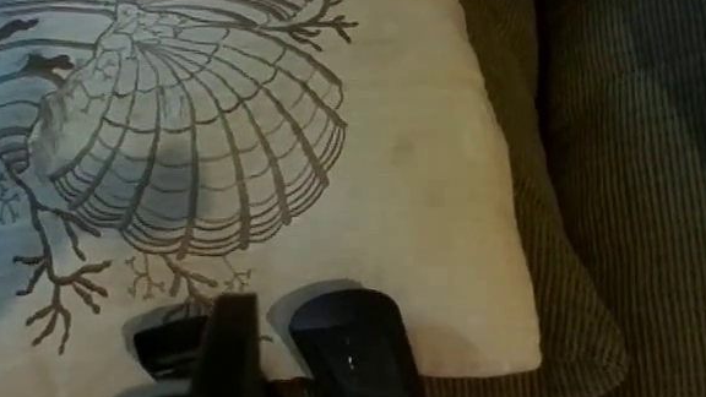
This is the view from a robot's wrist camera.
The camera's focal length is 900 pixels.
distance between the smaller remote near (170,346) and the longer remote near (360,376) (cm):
10.9
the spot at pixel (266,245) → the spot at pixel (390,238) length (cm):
7.1
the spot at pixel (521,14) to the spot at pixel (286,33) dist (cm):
30.9
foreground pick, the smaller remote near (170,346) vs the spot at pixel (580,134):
smaller remote near (170,346)
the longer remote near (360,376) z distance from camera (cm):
51.2
